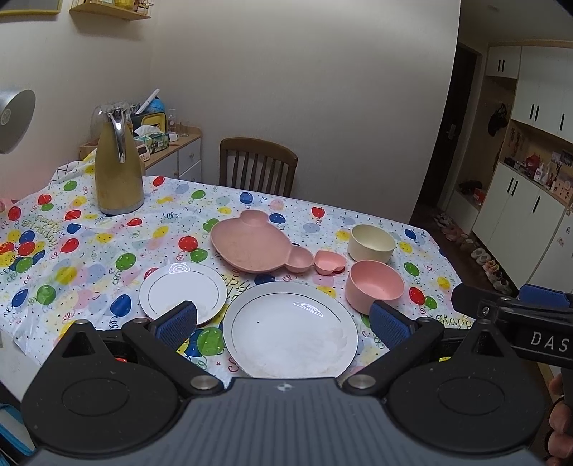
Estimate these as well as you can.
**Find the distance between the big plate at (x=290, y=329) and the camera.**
Around 40 cm.

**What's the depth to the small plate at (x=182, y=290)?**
Approximately 43 cm.

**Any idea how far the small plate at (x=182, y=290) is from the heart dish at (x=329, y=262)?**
~30 cm

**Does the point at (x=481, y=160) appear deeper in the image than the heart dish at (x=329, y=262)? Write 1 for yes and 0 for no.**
1

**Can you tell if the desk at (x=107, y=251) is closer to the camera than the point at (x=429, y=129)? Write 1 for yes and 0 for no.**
1

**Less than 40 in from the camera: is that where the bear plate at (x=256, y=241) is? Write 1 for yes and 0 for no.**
1

